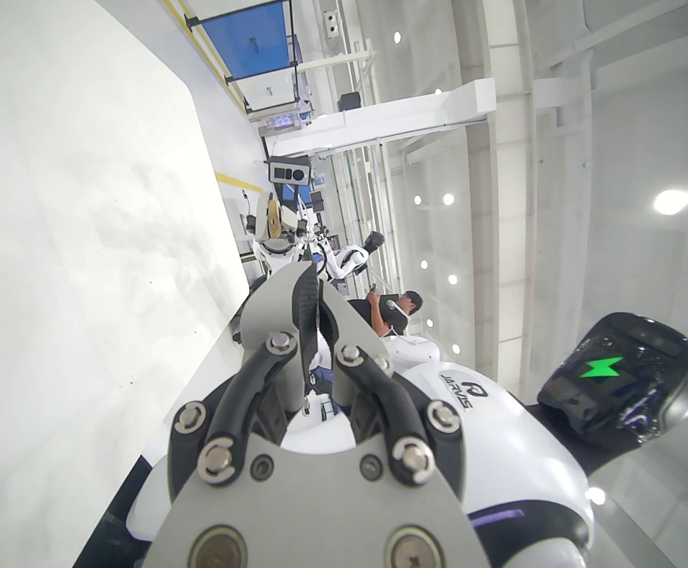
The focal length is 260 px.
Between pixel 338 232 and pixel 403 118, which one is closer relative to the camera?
pixel 403 118

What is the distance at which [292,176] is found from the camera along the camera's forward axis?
1.308 feet

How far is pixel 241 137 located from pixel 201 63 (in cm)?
120.8

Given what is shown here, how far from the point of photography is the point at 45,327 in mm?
206

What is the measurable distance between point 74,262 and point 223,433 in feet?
0.998

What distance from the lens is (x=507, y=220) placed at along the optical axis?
3.342 meters

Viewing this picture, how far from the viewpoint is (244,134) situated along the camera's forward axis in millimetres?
4146

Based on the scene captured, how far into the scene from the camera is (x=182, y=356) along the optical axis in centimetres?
40.4

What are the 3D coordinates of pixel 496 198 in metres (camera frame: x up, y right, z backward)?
(1.168, 2.243, -3.284)

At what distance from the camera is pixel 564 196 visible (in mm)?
2799

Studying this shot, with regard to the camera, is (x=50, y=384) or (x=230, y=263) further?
(x=230, y=263)

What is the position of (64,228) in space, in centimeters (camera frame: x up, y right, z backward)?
(6.0, -26.4, -24.4)

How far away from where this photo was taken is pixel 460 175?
404.5cm

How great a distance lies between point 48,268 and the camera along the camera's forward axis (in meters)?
0.219

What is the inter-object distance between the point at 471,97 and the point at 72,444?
4233 mm

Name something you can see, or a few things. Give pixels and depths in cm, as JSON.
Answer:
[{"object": "padlock", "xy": [274, 214], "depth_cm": 29.9}]

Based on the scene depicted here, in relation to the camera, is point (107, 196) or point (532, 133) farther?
point (532, 133)

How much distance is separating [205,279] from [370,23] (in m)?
6.199
